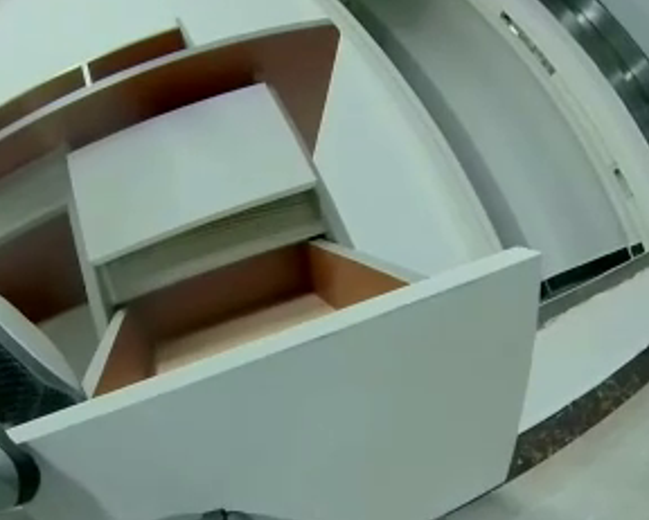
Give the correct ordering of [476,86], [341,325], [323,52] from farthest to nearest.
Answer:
[476,86] > [323,52] > [341,325]

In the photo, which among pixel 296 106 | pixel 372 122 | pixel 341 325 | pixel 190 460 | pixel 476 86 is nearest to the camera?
pixel 190 460

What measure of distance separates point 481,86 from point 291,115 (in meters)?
1.826

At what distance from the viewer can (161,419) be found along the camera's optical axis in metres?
0.074

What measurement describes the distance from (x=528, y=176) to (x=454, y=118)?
0.543m

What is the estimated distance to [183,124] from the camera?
28.5 centimetres

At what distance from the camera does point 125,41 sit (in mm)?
880

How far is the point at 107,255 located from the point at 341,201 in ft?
1.986

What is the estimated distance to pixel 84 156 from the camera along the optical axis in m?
0.260

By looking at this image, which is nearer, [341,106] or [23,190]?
[23,190]

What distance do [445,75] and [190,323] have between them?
2203 millimetres

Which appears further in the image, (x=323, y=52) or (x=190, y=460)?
(x=323, y=52)

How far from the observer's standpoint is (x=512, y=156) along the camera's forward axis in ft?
5.909

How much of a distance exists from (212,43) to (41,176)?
0.204m

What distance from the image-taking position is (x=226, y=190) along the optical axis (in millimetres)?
269

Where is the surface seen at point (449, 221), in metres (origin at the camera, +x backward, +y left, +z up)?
(-0.827, -0.291, 0.094)

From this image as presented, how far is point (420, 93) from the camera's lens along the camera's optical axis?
7.085ft

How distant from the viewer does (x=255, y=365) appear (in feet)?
0.324

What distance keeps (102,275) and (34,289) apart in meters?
0.227

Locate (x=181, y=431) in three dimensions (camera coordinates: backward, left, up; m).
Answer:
(-0.076, 0.037, -0.045)

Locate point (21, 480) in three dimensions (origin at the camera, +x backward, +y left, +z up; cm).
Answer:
(-4.9, 7.2, -5.1)

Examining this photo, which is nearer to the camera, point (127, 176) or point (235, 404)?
point (235, 404)

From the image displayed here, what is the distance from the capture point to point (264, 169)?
0.920 feet
